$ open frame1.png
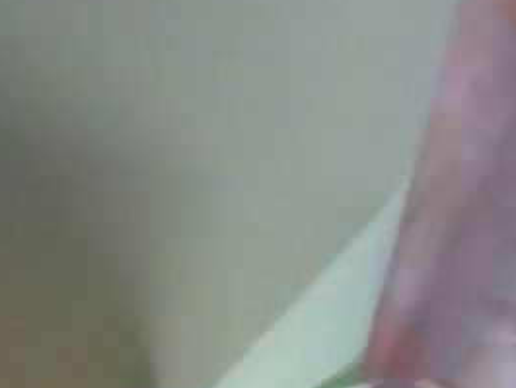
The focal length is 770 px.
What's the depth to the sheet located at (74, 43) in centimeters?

6.7 centimeters.

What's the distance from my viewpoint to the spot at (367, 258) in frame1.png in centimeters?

13.4 centimeters.

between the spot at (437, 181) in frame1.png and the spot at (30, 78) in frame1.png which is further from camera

The spot at (437, 181) in frame1.png.

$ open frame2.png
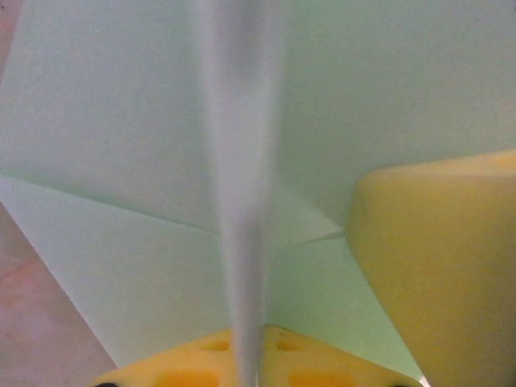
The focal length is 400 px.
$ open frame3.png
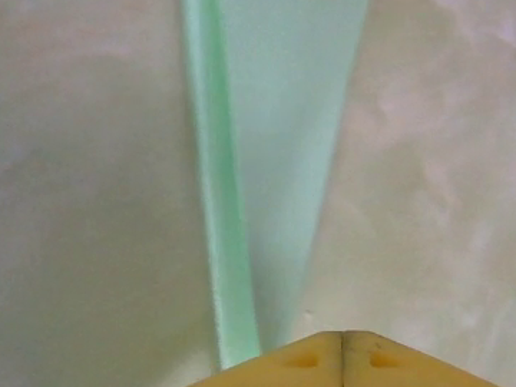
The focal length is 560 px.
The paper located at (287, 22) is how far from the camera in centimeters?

10.1 centimeters.

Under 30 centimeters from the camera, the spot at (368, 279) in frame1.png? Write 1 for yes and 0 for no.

1

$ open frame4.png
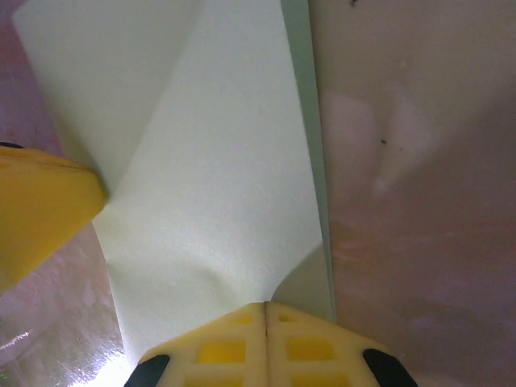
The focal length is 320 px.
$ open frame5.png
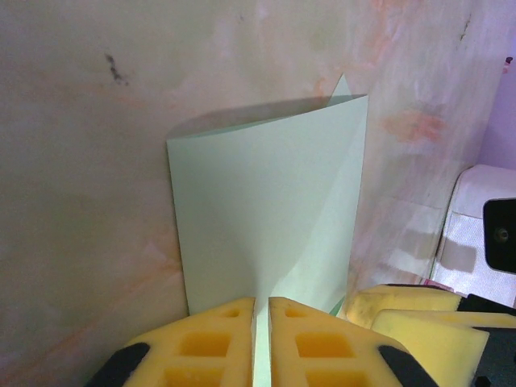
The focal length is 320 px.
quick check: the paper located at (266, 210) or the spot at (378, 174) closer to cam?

The paper located at (266, 210).

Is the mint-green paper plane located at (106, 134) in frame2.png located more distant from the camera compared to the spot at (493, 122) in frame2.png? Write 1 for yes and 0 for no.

0

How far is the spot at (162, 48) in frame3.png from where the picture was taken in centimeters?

9.1 centimeters.

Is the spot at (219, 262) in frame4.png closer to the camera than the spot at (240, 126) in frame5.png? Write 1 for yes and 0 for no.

0

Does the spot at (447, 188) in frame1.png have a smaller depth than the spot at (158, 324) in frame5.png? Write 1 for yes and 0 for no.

0

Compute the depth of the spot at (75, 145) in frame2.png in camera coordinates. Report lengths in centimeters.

7.2 centimeters.

